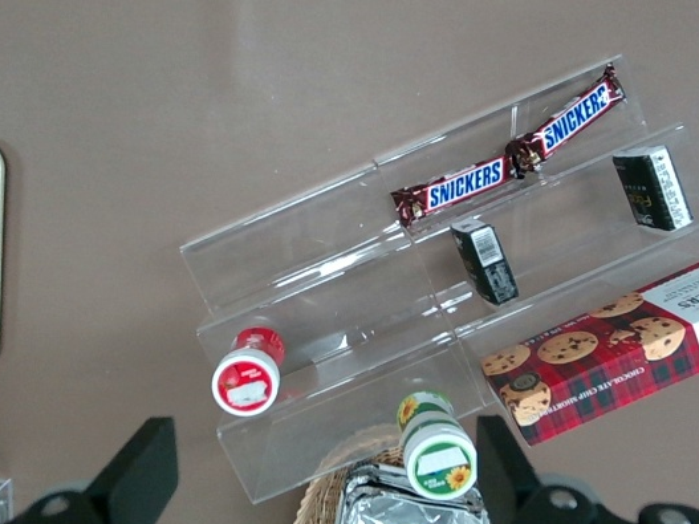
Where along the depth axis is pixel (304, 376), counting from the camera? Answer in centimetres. It's roughly 57.7 centimetres from the lens.
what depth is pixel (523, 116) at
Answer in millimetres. Approximately 559 millimetres.
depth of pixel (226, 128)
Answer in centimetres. Approximately 55.3 centimetres.
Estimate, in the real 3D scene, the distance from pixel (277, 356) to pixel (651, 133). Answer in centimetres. I get 46.0 centimetres.
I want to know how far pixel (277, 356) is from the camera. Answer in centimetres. About 46.8 centimetres from the camera.
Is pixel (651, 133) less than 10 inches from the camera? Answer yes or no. no
